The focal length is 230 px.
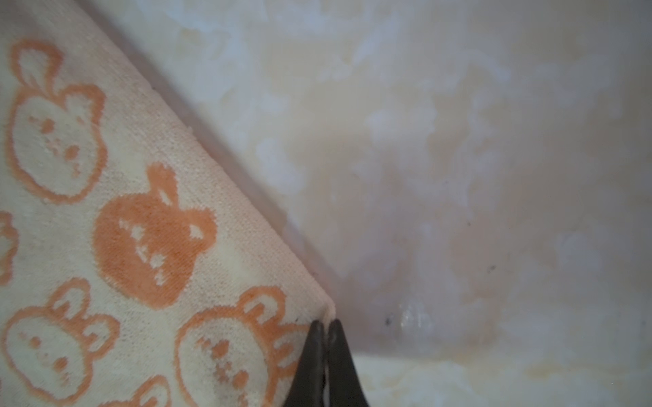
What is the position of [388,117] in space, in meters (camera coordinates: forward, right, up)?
(0.095, 0.027, 0.034)

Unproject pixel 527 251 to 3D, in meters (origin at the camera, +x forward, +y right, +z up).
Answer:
(0.096, 0.086, -0.019)

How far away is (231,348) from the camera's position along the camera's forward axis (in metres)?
0.103

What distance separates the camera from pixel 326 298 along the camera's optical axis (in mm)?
102

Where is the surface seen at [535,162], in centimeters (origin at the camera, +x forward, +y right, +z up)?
(9.2, 8.5, 1.6)

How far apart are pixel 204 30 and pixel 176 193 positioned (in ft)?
0.215

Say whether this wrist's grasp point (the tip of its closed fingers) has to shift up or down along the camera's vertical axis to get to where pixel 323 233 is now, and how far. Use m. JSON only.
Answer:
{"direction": "up", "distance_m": 0.038}

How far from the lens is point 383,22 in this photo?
9.1cm

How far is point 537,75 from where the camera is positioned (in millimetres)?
89

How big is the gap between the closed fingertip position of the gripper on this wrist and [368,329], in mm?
24

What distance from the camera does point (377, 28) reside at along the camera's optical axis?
0.091 meters

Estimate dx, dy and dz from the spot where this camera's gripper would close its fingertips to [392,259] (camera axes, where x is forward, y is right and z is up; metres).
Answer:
(0.006, 0.031, 0.028)

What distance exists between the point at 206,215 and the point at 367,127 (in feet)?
0.252

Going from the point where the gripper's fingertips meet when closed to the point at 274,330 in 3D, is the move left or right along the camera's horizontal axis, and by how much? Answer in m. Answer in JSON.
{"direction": "left", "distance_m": 0.021}

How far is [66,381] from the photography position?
10.6 cm

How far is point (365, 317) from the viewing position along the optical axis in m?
0.105

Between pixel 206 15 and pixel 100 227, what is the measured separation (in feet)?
0.316

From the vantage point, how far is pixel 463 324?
3.99 inches

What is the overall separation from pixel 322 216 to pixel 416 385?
0.086 m

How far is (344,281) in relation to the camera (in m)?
0.103

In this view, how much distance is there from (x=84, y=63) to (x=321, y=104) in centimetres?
9.8

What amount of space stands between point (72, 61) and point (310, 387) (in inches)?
5.68
